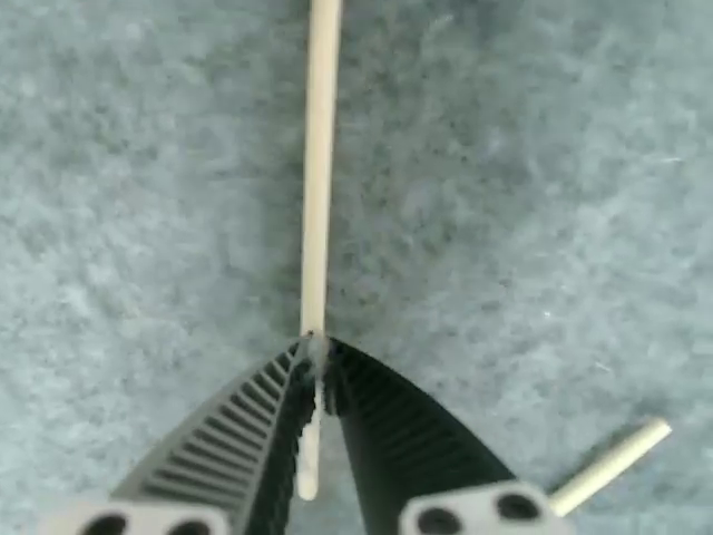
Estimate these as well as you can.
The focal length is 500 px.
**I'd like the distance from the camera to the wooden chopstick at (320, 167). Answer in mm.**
112mm

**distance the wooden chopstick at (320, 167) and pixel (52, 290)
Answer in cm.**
7.2cm

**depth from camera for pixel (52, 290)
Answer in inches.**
4.8in

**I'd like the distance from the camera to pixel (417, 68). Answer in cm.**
10.7cm

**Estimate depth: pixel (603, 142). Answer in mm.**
113mm

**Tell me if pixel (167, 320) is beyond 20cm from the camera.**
no

